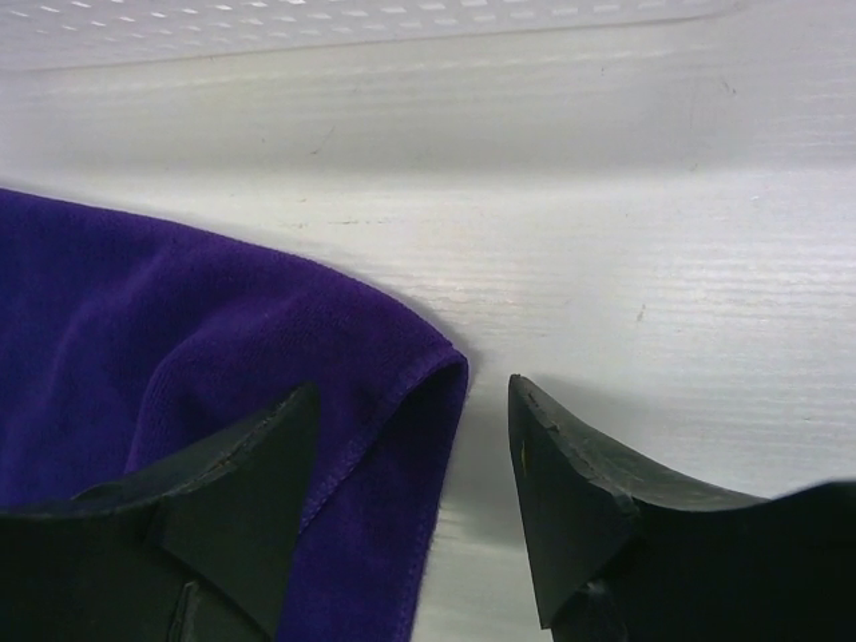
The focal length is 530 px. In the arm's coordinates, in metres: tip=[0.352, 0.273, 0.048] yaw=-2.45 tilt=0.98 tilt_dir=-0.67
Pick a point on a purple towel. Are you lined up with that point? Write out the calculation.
Purple towel: pixel (150, 331)
Spot straight below the gripper: (416, 392)
Error right in the image ≈ -0.101 m
Error up in the image ≈ 0.021 m
Image right, in the arm's axes = (cos(yaw), sin(yaw)) = (cos(-2.45), sin(-2.45)) = (-0.770, -0.638)
Image up, in the arm's axes = (-sin(yaw), cos(yaw)) = (0.638, -0.770)
Move = error right × image right + error up × image up = -0.101 × (-0.770, -0.638) + 0.021 × (0.638, -0.770) = (0.091, 0.048) m
New position = tip + move = (0.352, 0.273) + (0.091, 0.048) = (0.443, 0.321) m
Length of the move = √(0.091² + 0.048²) = 0.103 m
Lined up (within 0.02 m)? 0.103 ≥ 0.02, so no
